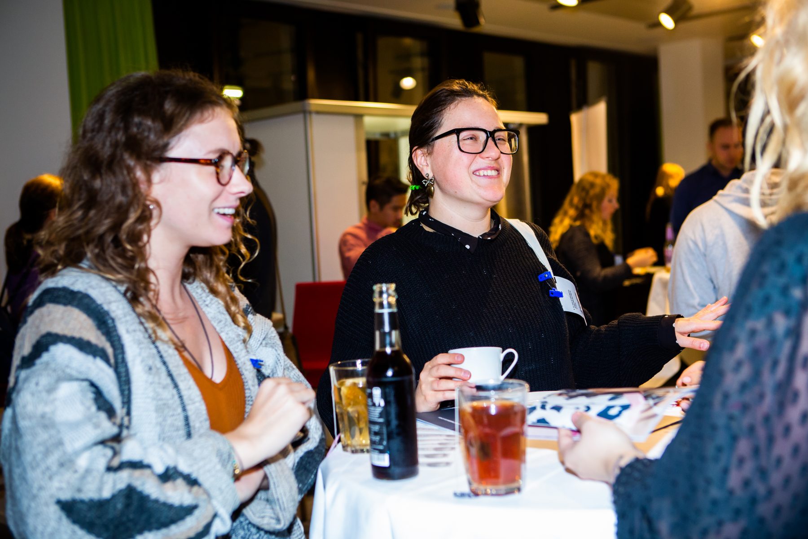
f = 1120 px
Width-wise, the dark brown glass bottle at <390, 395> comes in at 0.2 feet.
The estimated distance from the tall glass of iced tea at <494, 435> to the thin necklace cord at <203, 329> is 1.6 feet.
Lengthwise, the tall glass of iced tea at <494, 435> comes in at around 0.4 feet.
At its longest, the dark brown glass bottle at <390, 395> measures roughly 0.7 feet.
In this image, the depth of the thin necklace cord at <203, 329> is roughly 5.1 feet.
